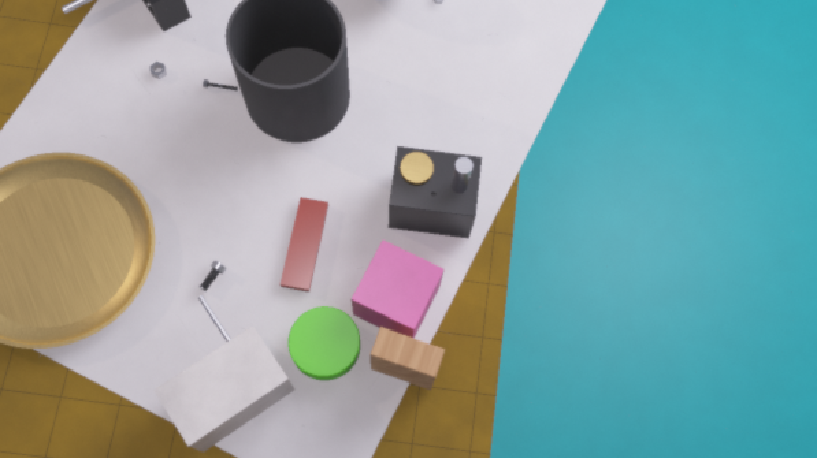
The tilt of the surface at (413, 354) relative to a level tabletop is 0 deg.
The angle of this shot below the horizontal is 71 deg.
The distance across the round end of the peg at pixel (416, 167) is 2.6 centimeters.
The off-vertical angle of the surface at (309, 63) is 90 deg.
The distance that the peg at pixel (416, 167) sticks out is 0.7 centimeters.
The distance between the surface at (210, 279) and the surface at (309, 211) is 10.0 centimeters.
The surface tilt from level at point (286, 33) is 90 deg.
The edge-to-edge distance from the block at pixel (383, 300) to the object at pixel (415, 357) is 0.9 centimeters.
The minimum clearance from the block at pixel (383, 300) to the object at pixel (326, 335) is 0.6 centimeters.
